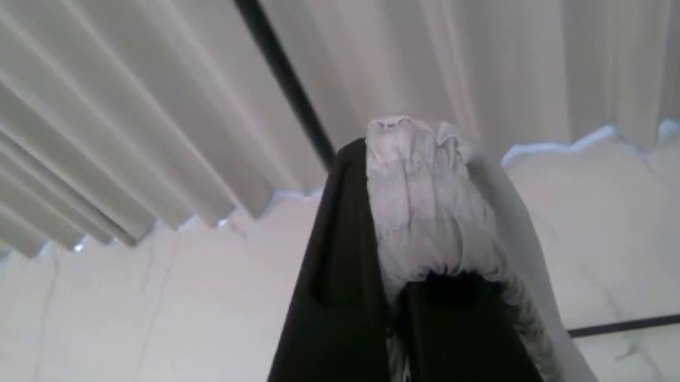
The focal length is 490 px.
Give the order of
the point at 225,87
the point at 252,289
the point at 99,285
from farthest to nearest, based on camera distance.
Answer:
the point at 99,285
the point at 252,289
the point at 225,87

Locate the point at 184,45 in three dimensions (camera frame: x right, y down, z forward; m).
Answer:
(-0.392, -0.369, 1.216)

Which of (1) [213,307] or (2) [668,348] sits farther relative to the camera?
(1) [213,307]

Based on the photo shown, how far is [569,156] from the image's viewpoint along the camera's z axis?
1.397 meters

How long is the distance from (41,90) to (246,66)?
0.576 m

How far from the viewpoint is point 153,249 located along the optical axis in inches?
68.63

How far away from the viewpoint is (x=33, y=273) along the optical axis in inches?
74.11

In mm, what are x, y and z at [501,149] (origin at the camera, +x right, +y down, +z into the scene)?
(463, -121, 1401)

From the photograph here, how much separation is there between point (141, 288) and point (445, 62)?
1.221 m

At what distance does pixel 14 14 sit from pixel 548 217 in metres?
1.431

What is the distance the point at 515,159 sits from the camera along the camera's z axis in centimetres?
145.2

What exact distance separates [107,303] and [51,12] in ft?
3.196

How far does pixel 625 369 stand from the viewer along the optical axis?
1.052 meters

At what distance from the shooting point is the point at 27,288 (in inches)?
72.68

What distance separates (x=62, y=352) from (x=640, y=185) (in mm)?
1816

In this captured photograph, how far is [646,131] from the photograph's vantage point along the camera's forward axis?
1.281 metres

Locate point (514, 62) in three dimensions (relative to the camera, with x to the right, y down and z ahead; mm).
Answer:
(440, -324, 1216)

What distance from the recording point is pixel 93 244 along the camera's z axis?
6.108 ft

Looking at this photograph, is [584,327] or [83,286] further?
[83,286]

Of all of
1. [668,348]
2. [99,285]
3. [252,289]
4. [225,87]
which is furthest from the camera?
[99,285]

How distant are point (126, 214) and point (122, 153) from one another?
12.26 inches

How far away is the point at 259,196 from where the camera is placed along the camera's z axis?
165.5 cm

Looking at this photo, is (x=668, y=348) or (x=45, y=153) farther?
(x=45, y=153)
